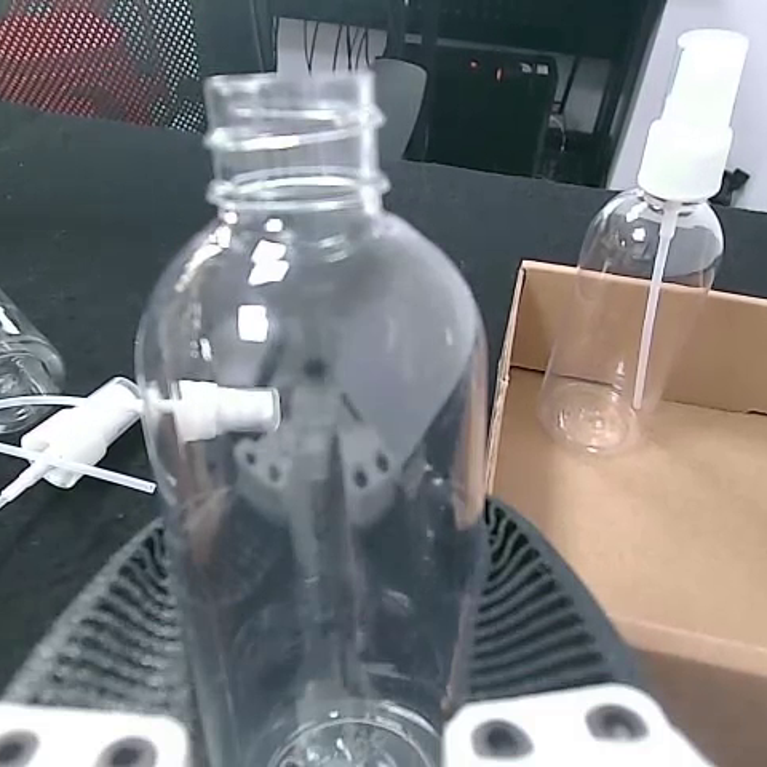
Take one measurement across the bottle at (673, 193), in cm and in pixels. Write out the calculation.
Physical size ≈ 15.7 cm
Opposite edges: (577, 447), (735, 34)
Size in pixels = √((735 − 577)² + (447 − 34)²) = 442 px
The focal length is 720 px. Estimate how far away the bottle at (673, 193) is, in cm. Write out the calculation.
Depth = focal length × physical size / size in pixels = 720 × 15.7 / 442 = 25.6 cm
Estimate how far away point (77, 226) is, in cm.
41.0
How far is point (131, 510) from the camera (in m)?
0.257
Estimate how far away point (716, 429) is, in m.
0.316
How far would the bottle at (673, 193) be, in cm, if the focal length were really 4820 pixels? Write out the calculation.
Depth = focal length × physical size / size in pixels = 4820 × 15.7 / 442 = 171.2 cm
